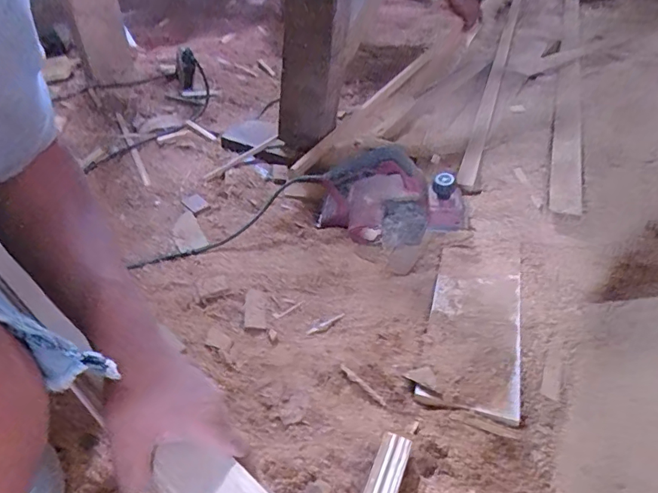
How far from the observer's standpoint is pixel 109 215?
887 millimetres

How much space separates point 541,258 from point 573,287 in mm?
89

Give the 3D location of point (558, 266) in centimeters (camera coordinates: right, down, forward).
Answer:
(40.3, 3.5, 81.8)

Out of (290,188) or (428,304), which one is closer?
(428,304)

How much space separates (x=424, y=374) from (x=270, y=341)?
0.712 ft

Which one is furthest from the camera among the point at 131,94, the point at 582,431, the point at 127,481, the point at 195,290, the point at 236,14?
the point at 236,14

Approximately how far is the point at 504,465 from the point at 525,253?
15.72 inches

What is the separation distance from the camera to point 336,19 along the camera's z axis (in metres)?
0.93

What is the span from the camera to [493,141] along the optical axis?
1.21 metres

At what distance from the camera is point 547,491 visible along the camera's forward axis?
0.51m

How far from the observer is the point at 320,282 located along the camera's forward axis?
2.506ft

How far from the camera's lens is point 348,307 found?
72.4 cm

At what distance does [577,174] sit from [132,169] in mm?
970

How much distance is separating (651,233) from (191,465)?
0.93 meters

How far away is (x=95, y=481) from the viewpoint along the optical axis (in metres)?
0.50

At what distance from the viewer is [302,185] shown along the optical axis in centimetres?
93.5

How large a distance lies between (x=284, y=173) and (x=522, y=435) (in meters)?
0.66

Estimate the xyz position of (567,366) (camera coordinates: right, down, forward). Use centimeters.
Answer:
(32.5, 16.3, 63.5)

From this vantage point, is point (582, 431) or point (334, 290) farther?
point (334, 290)

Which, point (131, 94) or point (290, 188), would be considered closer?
point (290, 188)

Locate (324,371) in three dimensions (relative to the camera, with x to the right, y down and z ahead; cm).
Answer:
(-0.6, 16.8, 62.5)

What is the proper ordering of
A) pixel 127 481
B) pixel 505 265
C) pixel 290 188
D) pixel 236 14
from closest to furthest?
pixel 127 481 < pixel 505 265 < pixel 290 188 < pixel 236 14

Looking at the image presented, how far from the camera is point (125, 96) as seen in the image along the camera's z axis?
128.7 centimetres
